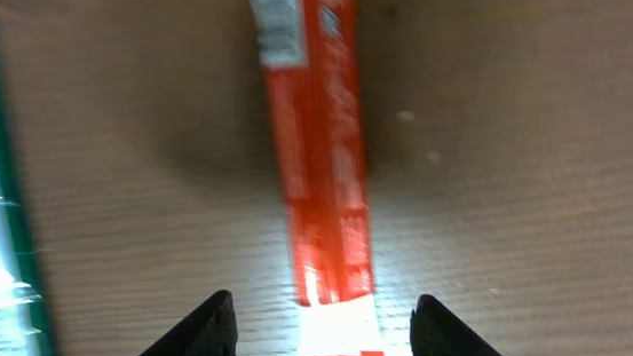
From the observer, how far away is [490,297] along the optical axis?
0.14 metres

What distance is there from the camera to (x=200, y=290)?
14.4 cm

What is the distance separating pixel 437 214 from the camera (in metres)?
0.14

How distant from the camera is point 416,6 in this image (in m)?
0.12

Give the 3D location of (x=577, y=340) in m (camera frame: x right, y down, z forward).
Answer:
(0.104, 0.065, 0.143)

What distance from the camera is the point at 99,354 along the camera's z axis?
0.15 meters

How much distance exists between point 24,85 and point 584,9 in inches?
7.64

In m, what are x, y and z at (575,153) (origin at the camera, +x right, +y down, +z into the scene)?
(0.093, -0.009, 0.130)

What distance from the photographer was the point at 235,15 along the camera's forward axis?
126mm

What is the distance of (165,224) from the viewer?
140mm

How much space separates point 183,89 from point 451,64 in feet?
0.30

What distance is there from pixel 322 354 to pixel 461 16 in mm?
135

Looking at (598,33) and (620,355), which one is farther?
(620,355)

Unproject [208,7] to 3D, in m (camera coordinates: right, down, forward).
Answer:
(-0.036, -0.057, 0.126)

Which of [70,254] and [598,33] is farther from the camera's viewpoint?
[70,254]

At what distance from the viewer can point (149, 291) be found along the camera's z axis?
0.476 feet

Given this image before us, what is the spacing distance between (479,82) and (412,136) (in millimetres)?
29

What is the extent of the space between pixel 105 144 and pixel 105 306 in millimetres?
64

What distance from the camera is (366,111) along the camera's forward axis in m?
0.13
